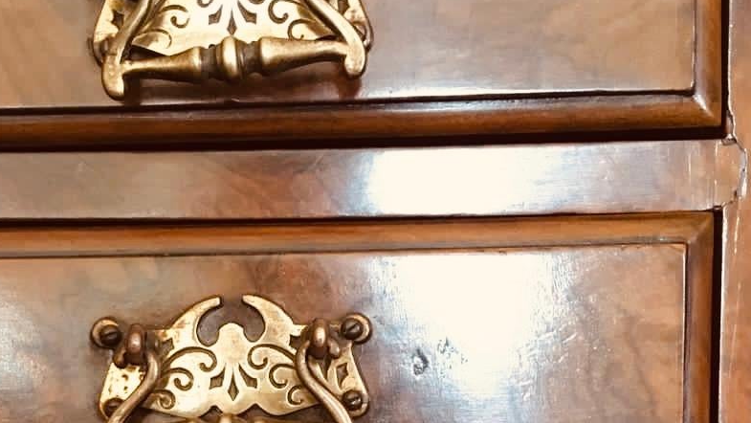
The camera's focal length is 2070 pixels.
what depth is the brass handle loop seen at (x=231, y=10) at
[centimeters] Tell me briefly.
Close to 57.4 cm.
